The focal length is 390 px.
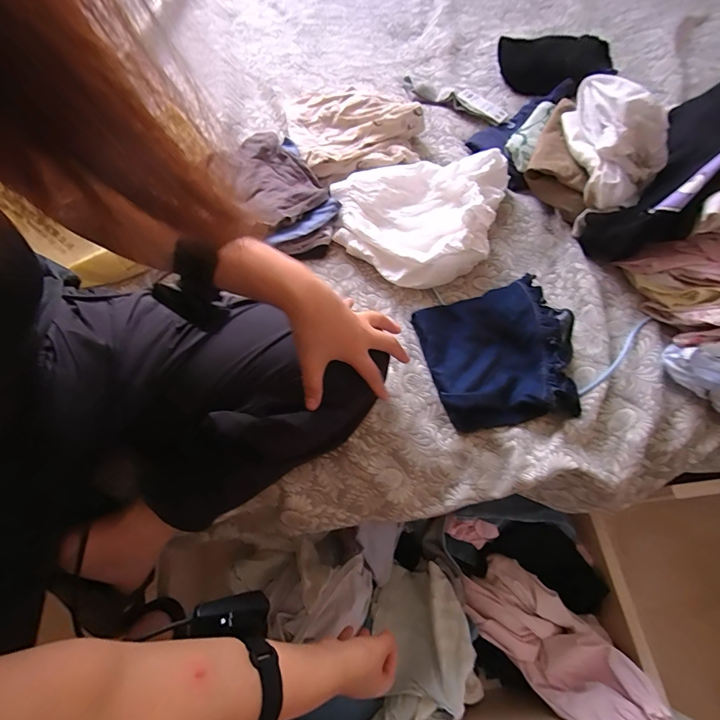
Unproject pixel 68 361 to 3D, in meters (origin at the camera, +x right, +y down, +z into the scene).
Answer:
(-0.286, 0.001, 0.378)

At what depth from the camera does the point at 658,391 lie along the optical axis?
1.670 feet

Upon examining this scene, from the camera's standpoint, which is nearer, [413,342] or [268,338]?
[268,338]

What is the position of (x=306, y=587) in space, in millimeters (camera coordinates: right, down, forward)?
(-86, 370, 628)

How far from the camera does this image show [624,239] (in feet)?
1.97

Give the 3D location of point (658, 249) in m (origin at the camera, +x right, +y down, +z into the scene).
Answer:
(0.451, -0.167, 0.583)

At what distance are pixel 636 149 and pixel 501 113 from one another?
309 mm

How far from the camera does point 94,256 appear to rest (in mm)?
595

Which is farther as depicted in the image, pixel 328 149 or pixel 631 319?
pixel 328 149

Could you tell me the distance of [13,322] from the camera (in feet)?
1.14

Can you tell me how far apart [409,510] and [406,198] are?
493mm

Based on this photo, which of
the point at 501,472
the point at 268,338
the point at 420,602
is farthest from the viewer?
the point at 420,602

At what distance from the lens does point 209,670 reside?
0.960 feet

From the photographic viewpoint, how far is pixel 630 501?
53.8 cm

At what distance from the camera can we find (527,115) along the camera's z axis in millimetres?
789

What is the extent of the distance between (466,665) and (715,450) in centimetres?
46.4

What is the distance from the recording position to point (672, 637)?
85.5cm

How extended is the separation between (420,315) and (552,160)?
0.36 metres

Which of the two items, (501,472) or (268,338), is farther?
(501,472)

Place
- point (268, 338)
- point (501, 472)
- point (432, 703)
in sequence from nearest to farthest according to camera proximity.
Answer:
point (268, 338) < point (501, 472) < point (432, 703)

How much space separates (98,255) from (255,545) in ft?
1.92

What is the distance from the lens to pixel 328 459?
0.50 m

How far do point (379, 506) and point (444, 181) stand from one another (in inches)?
20.56
